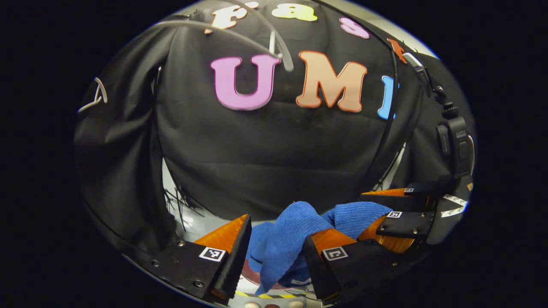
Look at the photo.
Q: What's the camera's distance to the surface at (193, 108)?
A: 51.5cm.
Q: From the viewpoint of this shot, is the surface at (258, 193) under 100cm away? (Y/N)
A: Y.
Q: What's the range from the camera to the surface at (309, 118)?
A: Its depth is about 54.2cm.
Q: distance from camera to the surface at (310, 151)?
A: Estimated at 62.0cm.
